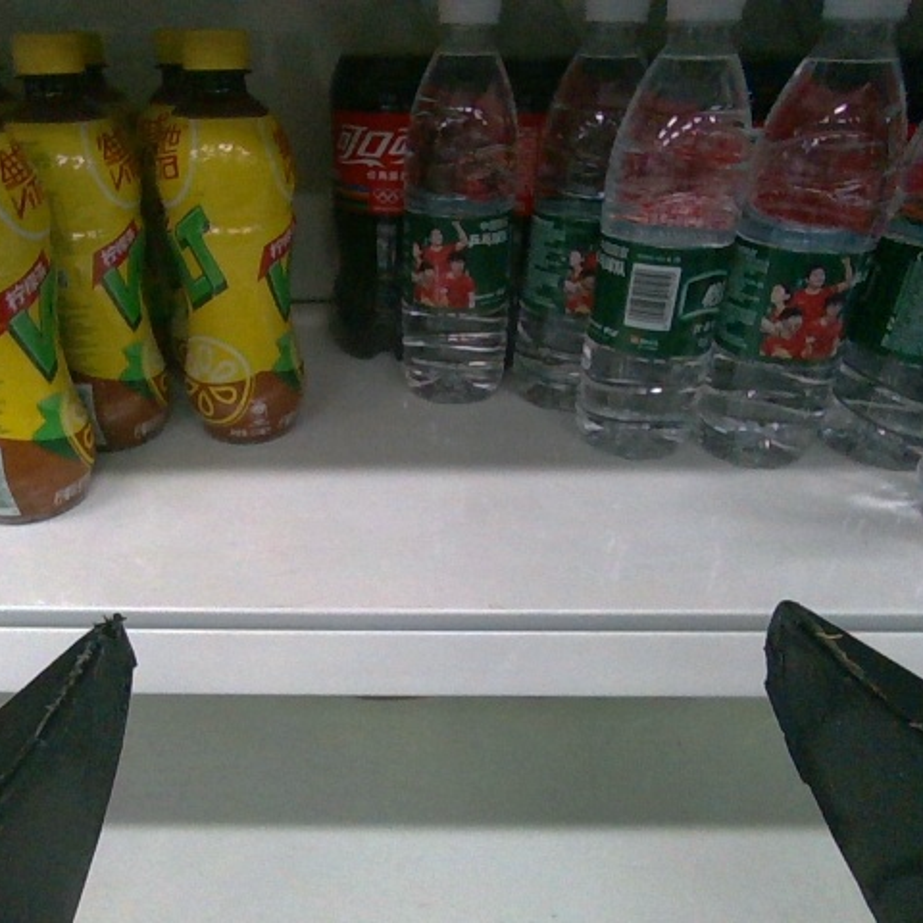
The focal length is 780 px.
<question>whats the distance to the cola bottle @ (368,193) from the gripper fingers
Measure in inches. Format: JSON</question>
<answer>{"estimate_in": 17}</answer>
